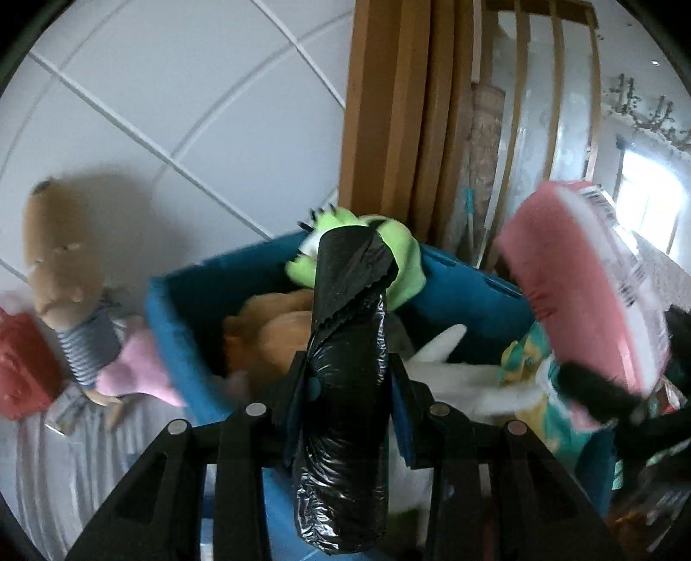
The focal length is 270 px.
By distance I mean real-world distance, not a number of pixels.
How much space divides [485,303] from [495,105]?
0.972 metres

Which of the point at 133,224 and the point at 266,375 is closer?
the point at 266,375

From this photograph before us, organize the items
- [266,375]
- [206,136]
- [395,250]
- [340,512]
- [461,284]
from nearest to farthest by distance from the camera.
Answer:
[340,512], [266,375], [395,250], [461,284], [206,136]

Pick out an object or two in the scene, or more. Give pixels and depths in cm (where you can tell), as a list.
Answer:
- blue container [182,345]: 20.3 cm
- striped shirt [89,348]
- green plush [402,268]
- tan plush [277,328]: 24.9 cm

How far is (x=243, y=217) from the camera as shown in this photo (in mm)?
623

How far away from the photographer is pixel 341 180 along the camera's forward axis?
0.679 meters

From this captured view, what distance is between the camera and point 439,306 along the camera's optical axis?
435mm

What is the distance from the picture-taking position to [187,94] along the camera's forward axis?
1.236 ft

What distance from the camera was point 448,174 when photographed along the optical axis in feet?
2.674

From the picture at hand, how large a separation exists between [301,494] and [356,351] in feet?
0.215

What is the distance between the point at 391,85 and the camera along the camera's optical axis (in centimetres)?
54.8

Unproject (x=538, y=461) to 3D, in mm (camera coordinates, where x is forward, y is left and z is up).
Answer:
(47, -53, -47)

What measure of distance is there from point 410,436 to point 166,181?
2.065 feet

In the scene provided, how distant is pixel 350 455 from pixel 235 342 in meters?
0.287

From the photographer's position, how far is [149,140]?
1.241 feet

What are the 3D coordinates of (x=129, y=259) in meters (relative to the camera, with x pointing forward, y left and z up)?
(0.464, 0.498, 0.073)

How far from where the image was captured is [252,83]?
0.450 meters

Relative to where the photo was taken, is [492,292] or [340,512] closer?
[340,512]
